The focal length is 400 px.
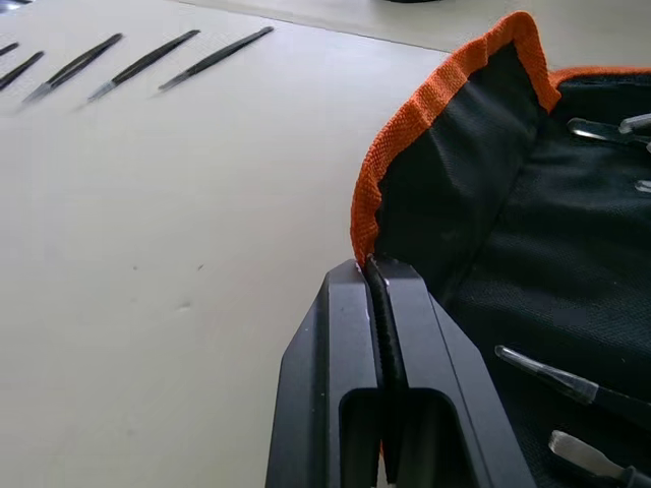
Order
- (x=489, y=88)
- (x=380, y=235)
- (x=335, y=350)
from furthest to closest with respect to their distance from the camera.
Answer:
1. (x=489, y=88)
2. (x=380, y=235)
3. (x=335, y=350)

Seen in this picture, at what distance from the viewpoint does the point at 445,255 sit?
4.68 inches

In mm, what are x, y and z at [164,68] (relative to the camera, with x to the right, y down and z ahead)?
(-118, -126, 286)

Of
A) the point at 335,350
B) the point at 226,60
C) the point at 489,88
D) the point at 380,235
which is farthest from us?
the point at 226,60

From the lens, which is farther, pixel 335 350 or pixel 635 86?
pixel 635 86

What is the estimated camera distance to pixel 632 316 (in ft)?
0.354

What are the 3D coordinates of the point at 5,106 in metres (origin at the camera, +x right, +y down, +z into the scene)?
(-0.232, -0.098, 0.283)

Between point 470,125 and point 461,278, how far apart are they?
0.049m

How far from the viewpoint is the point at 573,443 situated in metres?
0.093

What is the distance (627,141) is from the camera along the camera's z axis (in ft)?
0.487

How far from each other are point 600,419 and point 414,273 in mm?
63

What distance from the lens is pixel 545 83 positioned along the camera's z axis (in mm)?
161

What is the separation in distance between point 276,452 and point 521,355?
0.257 feet

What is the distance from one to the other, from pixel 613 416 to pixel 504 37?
0.426 feet

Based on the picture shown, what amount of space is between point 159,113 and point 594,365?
0.811 feet

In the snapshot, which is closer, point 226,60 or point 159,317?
point 159,317

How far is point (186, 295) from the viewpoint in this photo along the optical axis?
0.140m

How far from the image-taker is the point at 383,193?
10.6 centimetres

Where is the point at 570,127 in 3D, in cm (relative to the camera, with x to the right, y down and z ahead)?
(10.1, -4.7, 16.2)

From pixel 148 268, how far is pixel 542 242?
14.0cm

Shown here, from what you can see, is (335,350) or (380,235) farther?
(380,235)

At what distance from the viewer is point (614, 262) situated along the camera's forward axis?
118 millimetres

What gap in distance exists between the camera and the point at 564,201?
134 mm
